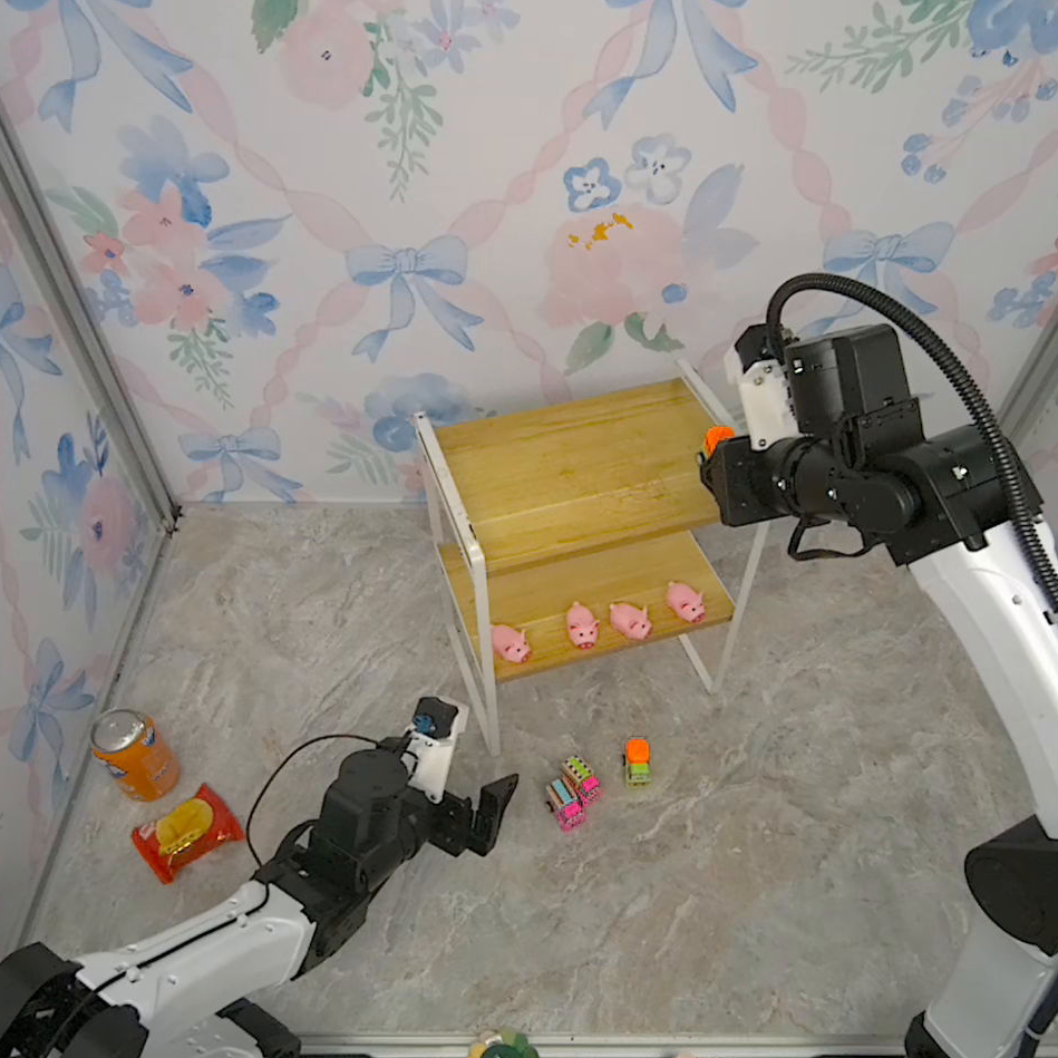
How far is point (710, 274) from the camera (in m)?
0.981
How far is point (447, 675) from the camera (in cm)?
104.5
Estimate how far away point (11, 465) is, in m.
0.904
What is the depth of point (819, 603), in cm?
111.9
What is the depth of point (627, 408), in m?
0.858
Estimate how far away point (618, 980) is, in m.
0.824
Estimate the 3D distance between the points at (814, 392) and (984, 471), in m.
0.114
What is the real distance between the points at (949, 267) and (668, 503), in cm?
50.9
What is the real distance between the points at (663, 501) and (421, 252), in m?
0.440
